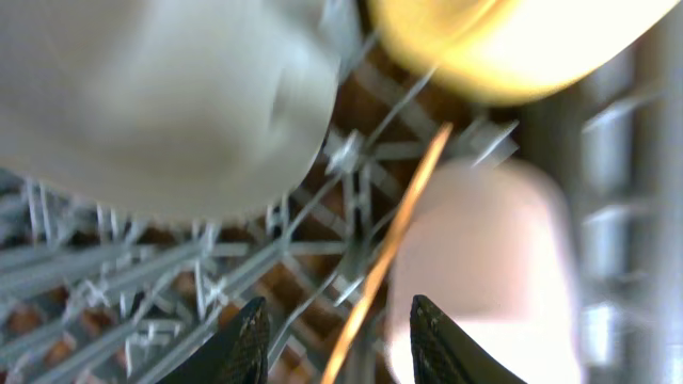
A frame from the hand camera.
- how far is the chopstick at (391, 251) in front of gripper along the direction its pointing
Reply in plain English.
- Moving straight along its axis, the tool tip reaches the level of the chopstick at (391, 251) after 6.0 centimetres.
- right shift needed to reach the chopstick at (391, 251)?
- yep
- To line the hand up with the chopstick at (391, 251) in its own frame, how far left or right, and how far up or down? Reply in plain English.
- The sideways and vertical offset from the gripper's axis to the chopstick at (391, 251) is 2.3 centimetres right and 2.2 centimetres down.
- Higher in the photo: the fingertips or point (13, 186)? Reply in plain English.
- In the photo, point (13, 186) appears higher than the fingertips.
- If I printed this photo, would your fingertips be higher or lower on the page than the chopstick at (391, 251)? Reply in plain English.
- In the photo, the fingertips appear lower than the chopstick at (391, 251).
